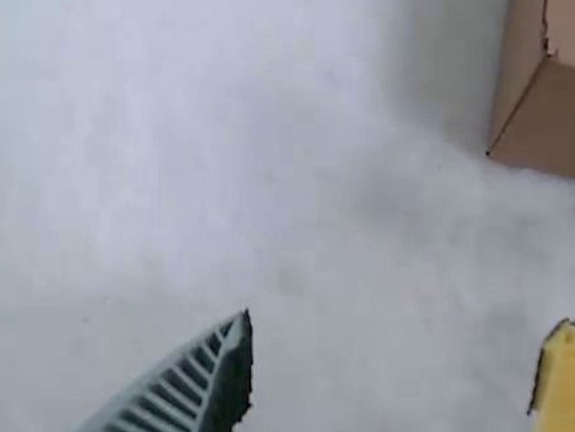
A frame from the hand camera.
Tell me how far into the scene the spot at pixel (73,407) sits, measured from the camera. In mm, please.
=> Roughly 168 millimeters from the viewpoint.
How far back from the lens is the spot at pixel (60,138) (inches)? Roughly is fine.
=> Roughly 8 inches.
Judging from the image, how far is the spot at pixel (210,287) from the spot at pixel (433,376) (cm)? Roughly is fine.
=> Around 7 centimeters.
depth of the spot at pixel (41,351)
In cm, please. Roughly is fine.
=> Around 17 centimeters.
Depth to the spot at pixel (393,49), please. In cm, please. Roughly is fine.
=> About 20 centimeters from the camera.
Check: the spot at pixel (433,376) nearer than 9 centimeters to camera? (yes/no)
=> No
